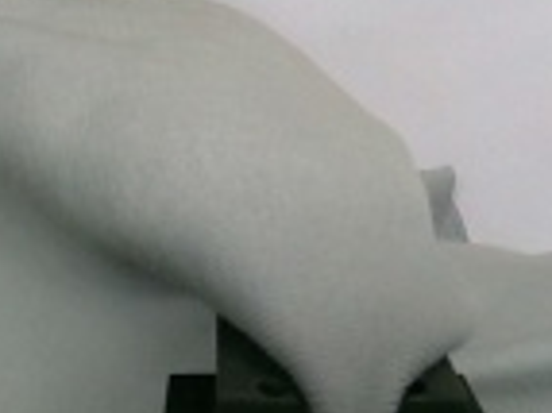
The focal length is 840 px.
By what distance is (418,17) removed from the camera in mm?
454

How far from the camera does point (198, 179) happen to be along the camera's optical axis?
0.098 meters

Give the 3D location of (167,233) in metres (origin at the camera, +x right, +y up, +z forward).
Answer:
(-0.013, -0.003, 0.100)

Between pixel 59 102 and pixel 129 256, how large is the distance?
26 millimetres

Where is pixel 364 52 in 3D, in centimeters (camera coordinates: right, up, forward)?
(4.5, 7.9, 44.7)

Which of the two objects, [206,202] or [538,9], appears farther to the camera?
[538,9]

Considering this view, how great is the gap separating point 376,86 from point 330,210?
35.6cm

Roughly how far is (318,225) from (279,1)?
36.7cm

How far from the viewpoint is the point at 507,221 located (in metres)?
0.440

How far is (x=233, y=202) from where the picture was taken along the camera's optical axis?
0.096m

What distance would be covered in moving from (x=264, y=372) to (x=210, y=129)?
0.033 meters

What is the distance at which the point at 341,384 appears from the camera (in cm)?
8.6

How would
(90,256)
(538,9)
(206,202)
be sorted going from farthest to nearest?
1. (538,9)
2. (90,256)
3. (206,202)

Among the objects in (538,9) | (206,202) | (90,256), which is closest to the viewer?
(206,202)

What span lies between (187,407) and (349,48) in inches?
14.78

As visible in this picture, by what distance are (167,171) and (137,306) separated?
34mm

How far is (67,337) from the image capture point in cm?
14.0

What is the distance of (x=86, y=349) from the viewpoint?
13.8cm

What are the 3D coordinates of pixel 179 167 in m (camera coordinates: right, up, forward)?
(-0.012, 0.004, 0.101)

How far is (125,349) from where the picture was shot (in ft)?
0.433

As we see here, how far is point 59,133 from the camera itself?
12.0 cm
